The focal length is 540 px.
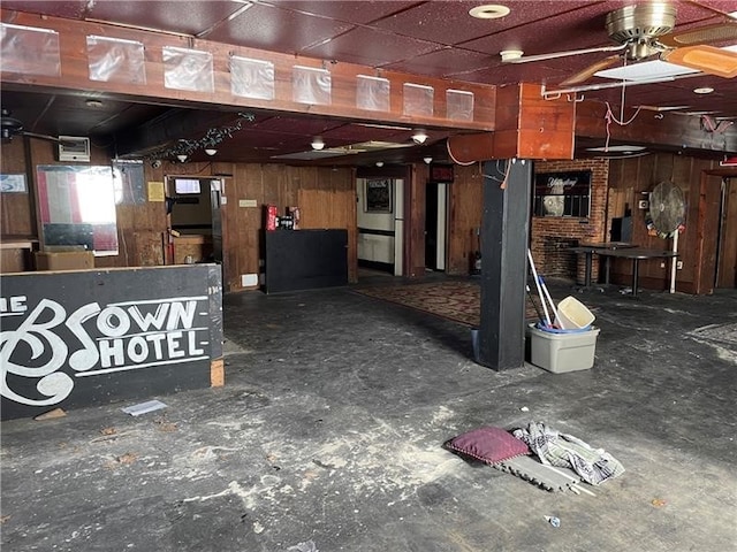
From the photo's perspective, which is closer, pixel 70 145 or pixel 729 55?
pixel 729 55

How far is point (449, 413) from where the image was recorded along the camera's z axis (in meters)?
4.02

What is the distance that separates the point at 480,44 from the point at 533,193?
26.9 feet

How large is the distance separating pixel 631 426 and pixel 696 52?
253cm

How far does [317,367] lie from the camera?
5105 mm

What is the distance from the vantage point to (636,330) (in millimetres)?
6469

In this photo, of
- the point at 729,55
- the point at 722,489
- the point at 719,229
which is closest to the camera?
the point at 729,55

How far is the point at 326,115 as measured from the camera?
147 inches

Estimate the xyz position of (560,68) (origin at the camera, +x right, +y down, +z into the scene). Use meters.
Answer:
(1.35, -1.46, 3.77)

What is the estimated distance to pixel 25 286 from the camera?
12.8 feet

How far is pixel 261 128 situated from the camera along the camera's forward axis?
5.19 meters

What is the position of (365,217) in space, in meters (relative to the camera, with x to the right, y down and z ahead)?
(-0.06, -1.31, 12.09)

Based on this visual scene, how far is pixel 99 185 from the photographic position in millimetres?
7410

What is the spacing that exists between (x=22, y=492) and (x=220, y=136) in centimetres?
359

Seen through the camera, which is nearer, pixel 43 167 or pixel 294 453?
pixel 294 453

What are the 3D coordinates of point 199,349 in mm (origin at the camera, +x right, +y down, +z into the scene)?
(-1424, 617, 4531)

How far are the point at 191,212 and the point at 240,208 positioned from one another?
2.45m

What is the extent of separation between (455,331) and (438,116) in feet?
9.70

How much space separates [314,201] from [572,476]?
7.56 meters

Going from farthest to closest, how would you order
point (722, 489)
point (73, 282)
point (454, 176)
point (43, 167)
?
point (454, 176), point (43, 167), point (73, 282), point (722, 489)

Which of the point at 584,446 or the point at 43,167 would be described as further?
the point at 43,167

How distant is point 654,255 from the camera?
8281 millimetres

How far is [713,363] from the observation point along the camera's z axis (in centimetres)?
517
